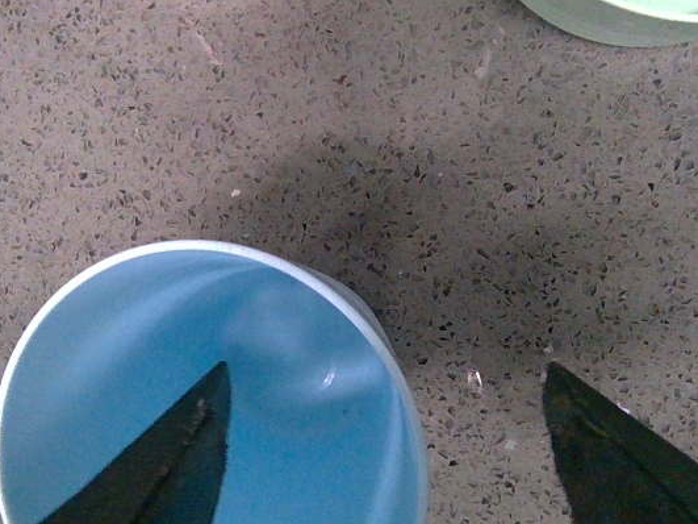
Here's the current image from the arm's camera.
1. How far are point [387, 310] and point [664, 303] from each other?
A: 3 inches
B: 5 inches
A: 3 inches
2. how far away is point [401, 13] from the camera in this shot
A: 3 inches
B: 6 inches
B: 6 inches
3. Distance of point [3, 253] relative to point [45, 59]?
A: 3 inches
B: 1 inch
A: 3 inches
4. is point [387, 310] nearer to camera compared to point [577, 403]
A: No
B: Yes
A: No
5. the depth at point [3, 253]?
A: 5 inches
B: 7 inches
C: 3 inches
B: 7 inches
6. What's the z-distance of point [664, 303] from the camera?
A: 3 inches
B: 6 inches
B: 6 inches
7. does the camera sit more than 10 inches from point [159, 7]
A: Yes
B: No
B: No
